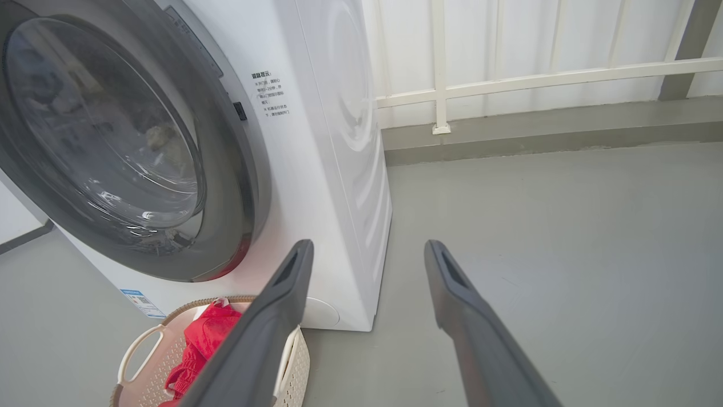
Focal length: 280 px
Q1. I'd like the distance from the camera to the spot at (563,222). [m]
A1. 0.692 meters.

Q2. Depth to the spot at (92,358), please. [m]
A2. 0.615 meters.

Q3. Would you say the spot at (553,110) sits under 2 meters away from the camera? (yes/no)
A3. Yes.

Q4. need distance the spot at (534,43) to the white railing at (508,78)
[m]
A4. 0.124 meters.

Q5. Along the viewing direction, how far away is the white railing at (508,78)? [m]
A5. 0.974 meters.

